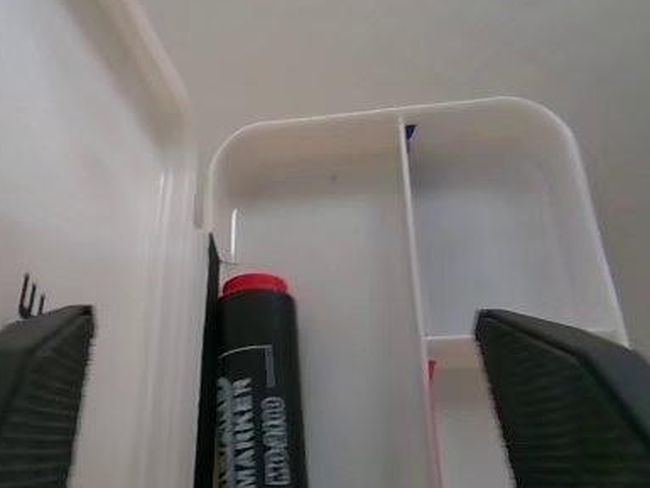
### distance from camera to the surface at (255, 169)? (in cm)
Roughly 18.9 centimeters from the viewpoint.

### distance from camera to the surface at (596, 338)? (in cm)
Roughly 8.3 centimeters from the viewpoint.

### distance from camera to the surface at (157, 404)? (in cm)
Roughly 13.9 centimeters from the viewpoint.

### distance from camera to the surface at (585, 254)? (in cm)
Roughly 16.0 centimeters from the viewpoint.

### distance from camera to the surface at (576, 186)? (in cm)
Roughly 16.9 centimeters from the viewpoint.

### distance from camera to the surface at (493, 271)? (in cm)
Roughly 16.6 centimeters from the viewpoint.

